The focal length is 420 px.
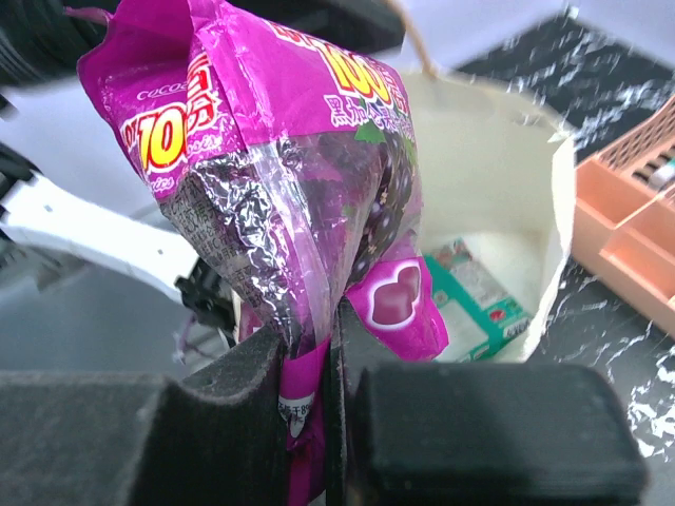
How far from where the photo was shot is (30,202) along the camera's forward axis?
417 millimetres

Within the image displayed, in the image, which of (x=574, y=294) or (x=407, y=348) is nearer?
(x=407, y=348)

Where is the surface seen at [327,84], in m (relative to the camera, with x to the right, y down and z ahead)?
(-0.003, -0.049, 0.117)

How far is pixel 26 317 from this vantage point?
661 mm

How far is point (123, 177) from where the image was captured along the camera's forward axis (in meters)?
0.662

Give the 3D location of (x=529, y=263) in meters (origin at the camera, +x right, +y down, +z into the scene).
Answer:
(0.228, 0.007, 0.491)

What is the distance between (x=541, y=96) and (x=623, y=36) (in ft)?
0.646

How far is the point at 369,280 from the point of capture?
6.03 inches

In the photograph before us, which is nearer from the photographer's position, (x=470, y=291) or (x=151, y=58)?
(x=151, y=58)

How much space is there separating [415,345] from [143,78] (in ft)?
0.419

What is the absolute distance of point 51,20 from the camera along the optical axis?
18.2cm

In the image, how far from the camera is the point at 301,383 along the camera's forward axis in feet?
0.338

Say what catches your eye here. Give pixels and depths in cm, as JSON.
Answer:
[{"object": "teal-white packet", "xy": [477, 298], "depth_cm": 45.6}]

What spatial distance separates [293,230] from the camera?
10.0 cm

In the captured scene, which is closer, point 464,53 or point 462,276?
point 462,276

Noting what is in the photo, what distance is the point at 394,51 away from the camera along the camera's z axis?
0.647ft

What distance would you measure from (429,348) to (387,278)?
0.036 m

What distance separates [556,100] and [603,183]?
0.821 ft
